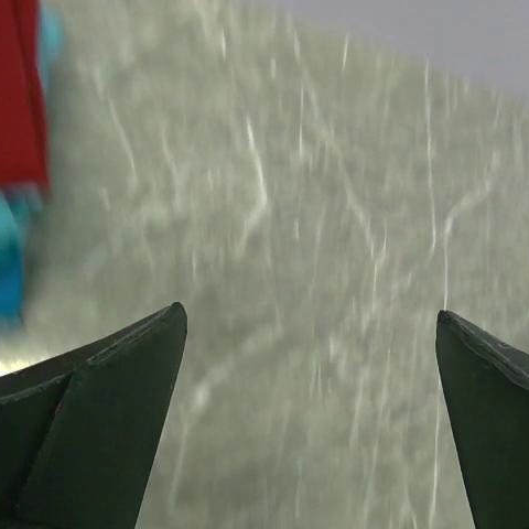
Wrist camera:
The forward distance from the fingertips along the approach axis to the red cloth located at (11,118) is 5.3 inches.
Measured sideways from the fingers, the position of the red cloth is 6.9 inches left.
